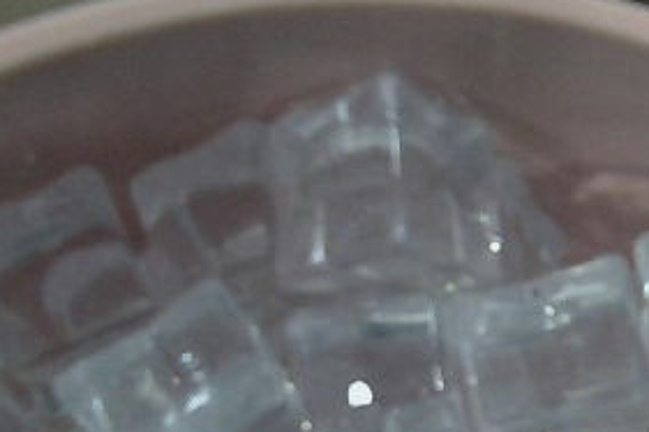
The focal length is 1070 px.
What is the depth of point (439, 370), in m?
0.136
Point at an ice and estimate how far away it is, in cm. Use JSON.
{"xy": [546, 352], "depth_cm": 13.5}
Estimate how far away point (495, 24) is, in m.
0.105
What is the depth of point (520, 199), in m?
0.139
